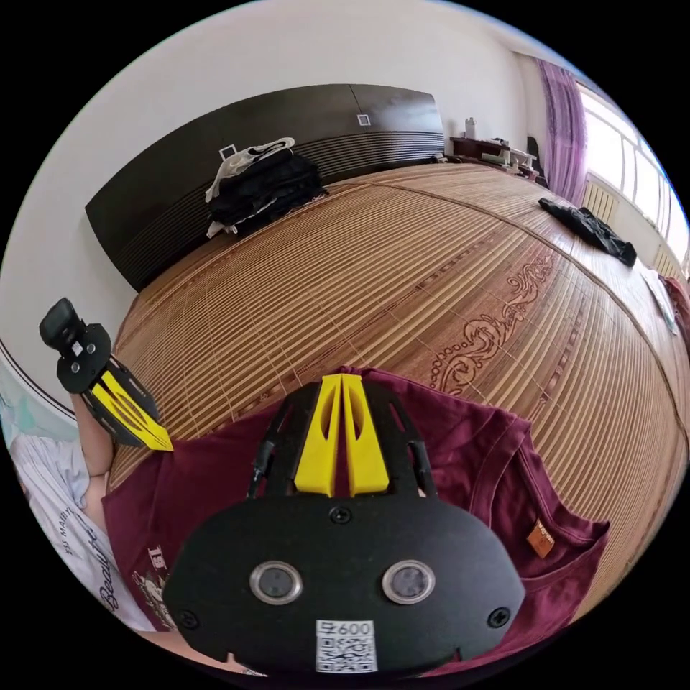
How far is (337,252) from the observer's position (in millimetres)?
395

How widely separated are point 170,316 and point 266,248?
1.137 ft

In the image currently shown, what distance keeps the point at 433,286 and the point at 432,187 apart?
61.5 centimetres

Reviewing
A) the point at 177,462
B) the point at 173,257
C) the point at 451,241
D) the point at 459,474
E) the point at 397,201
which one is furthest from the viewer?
the point at 173,257

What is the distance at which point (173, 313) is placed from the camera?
1.497 ft

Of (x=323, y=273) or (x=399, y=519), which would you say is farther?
(x=323, y=273)

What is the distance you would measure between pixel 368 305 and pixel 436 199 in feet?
1.662

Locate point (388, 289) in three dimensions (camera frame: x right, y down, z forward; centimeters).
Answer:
(7.2, -10.6, 30.9)

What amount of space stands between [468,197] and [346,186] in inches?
20.32

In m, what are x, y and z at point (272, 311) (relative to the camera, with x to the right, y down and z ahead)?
(-0.127, -0.078, 0.341)

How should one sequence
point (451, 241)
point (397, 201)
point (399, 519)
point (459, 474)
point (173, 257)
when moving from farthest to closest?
point (173, 257)
point (397, 201)
point (451, 241)
point (459, 474)
point (399, 519)

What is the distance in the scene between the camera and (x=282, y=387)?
0.260m

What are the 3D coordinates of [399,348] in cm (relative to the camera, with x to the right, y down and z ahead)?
(7.2, -0.9, 25.0)

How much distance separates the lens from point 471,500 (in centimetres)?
13.6

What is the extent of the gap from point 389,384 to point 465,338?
120 mm

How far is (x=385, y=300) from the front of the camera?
297mm

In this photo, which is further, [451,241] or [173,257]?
[173,257]

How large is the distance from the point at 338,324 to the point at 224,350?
20.7 cm

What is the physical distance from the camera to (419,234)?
37.7 centimetres

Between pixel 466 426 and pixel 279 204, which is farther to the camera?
pixel 279 204

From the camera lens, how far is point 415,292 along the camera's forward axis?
29.1 centimetres

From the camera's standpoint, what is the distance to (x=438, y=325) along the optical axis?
0.253 m

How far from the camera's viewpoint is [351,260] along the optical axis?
37.0cm
